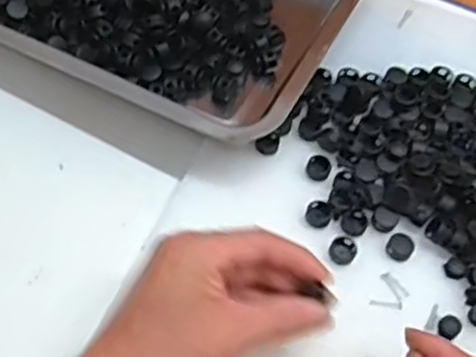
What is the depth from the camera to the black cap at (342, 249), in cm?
45.5
